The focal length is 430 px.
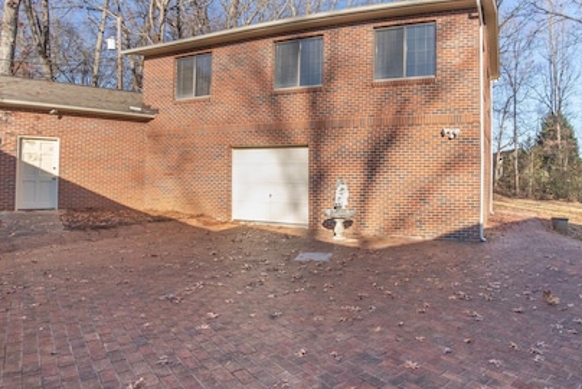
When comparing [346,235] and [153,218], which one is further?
[153,218]

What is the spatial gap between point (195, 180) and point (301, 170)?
3.78m

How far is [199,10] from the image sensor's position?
2557 centimetres

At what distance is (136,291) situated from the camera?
562cm

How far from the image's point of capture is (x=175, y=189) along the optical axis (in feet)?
45.6

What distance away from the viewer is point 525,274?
20.3 ft

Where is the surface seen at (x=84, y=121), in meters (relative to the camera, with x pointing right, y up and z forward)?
(-6.21, 2.25, 13.81)

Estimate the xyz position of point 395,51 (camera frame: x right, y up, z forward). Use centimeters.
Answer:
(250, 342, 987)

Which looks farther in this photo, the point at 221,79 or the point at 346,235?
the point at 221,79

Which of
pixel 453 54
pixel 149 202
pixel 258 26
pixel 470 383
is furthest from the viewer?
pixel 149 202

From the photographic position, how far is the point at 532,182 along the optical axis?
24054 mm

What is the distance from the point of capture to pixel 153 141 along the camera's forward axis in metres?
14.5

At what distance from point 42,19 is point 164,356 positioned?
25.9 meters

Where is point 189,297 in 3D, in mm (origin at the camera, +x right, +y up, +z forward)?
(-1180, -1216, 5360)

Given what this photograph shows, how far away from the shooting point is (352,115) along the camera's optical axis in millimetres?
10339

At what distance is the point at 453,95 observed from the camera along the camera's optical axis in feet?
30.1

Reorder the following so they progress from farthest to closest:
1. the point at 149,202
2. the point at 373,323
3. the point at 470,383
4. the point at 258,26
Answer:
the point at 149,202, the point at 258,26, the point at 373,323, the point at 470,383

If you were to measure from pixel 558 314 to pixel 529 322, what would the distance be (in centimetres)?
47

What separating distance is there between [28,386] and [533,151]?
27.1m

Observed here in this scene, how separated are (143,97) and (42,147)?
3398 millimetres

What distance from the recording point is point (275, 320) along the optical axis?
4.50 metres

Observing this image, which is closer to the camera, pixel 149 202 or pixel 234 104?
pixel 234 104

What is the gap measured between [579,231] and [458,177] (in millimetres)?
4446
